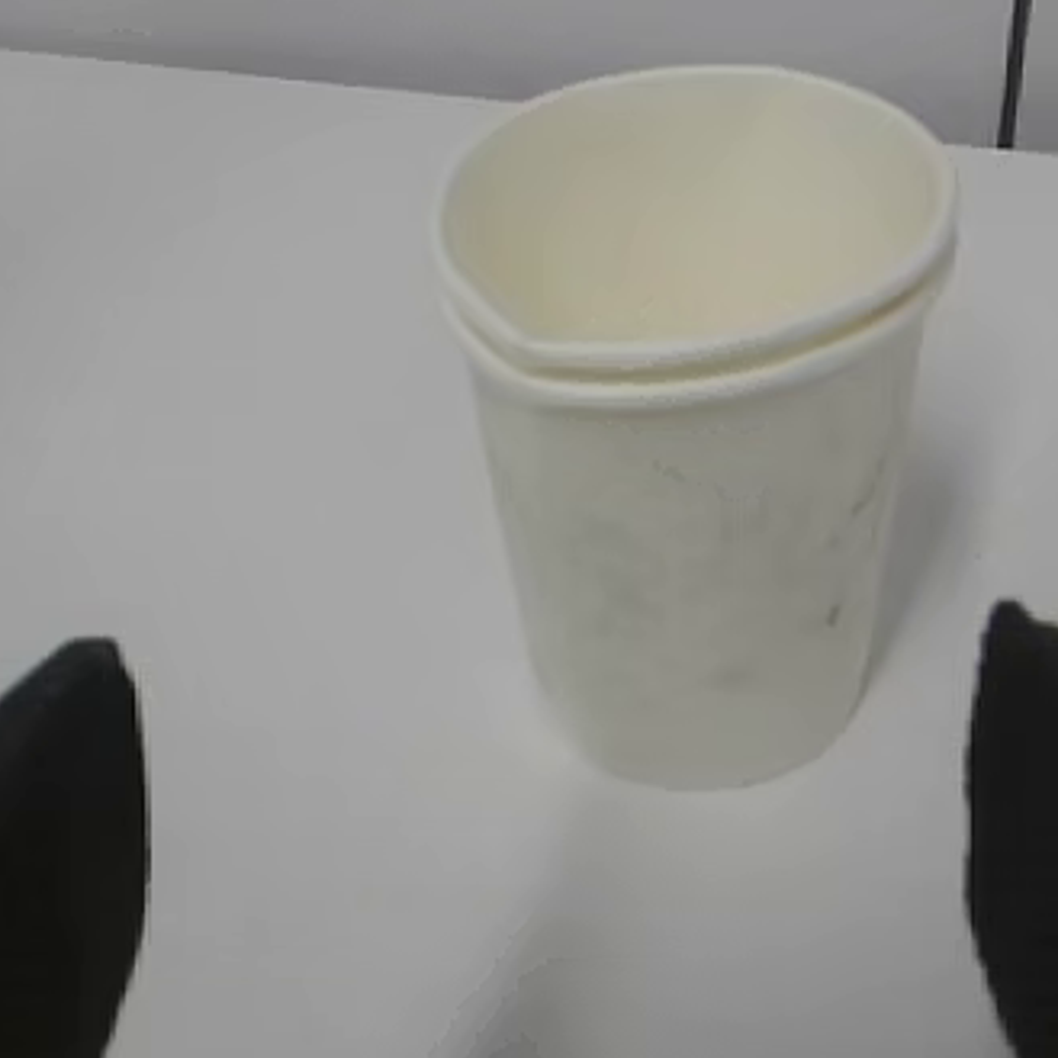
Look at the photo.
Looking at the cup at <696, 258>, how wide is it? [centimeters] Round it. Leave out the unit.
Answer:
6
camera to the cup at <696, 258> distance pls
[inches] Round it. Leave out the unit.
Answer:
10
